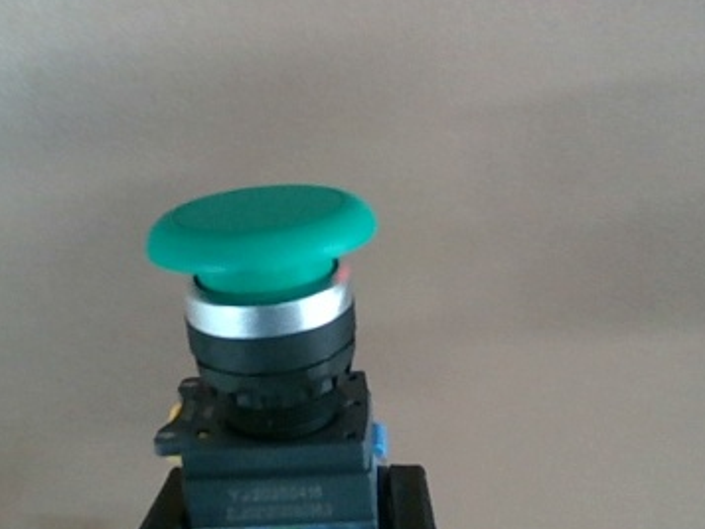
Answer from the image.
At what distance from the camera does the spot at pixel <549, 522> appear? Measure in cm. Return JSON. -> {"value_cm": 28.8}
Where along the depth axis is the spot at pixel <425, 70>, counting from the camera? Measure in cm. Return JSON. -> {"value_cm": 22.9}
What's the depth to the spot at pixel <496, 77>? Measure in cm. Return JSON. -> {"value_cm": 22.8}
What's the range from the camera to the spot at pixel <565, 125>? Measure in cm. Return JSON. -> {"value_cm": 23.2}
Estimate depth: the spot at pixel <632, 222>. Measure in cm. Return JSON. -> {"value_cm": 24.2}
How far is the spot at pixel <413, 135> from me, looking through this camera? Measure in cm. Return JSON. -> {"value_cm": 23.7}
